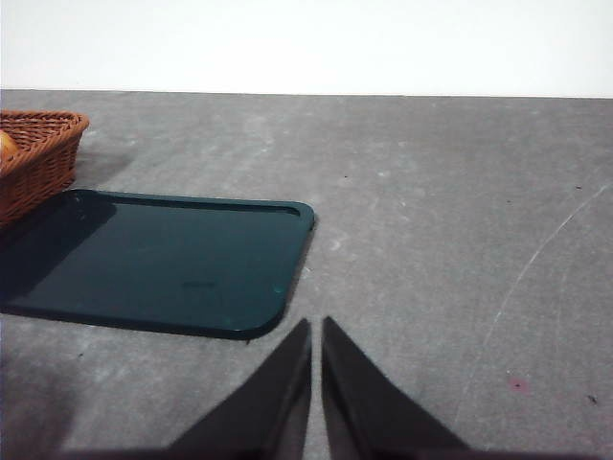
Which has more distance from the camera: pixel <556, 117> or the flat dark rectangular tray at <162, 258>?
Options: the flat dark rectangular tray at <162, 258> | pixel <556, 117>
pixel <556, 117>
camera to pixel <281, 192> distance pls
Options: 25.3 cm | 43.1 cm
43.1 cm
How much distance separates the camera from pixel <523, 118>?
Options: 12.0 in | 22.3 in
22.3 in
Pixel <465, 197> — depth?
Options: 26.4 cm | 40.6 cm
40.6 cm
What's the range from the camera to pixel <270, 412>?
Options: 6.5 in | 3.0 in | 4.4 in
3.0 in
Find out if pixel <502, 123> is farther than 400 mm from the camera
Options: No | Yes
Yes
